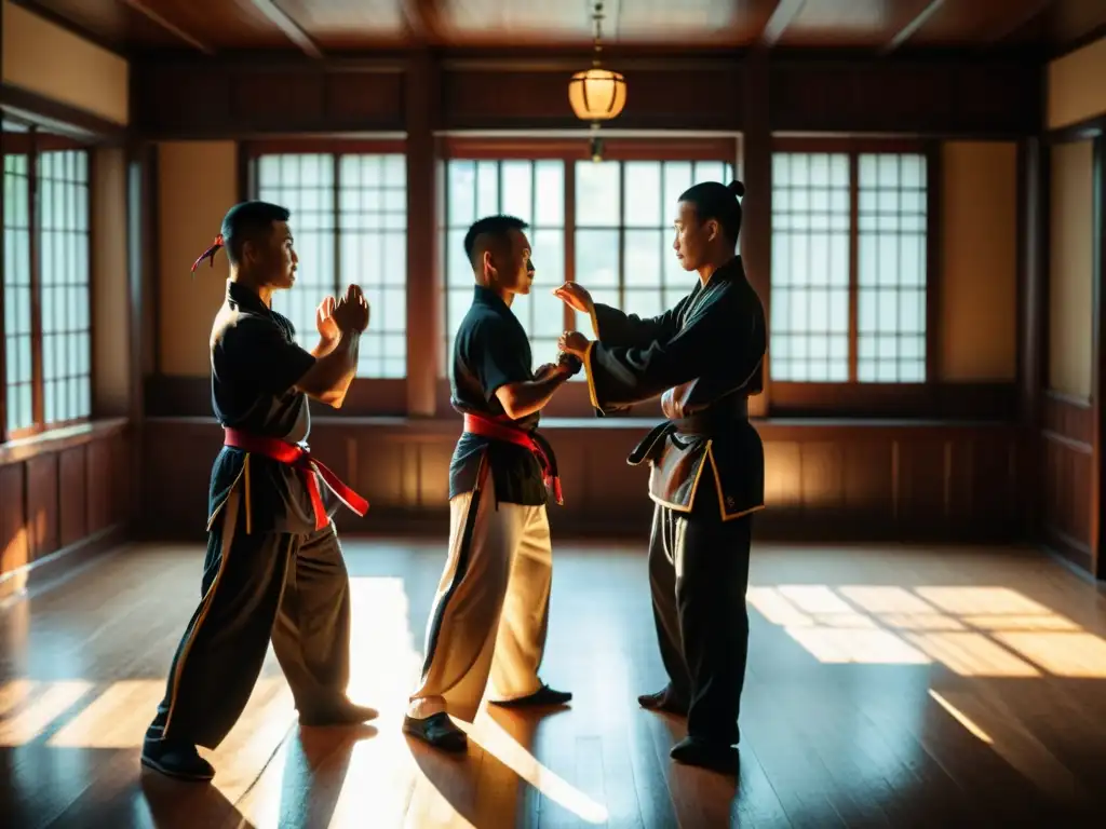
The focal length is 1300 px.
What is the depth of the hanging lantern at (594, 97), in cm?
586.3
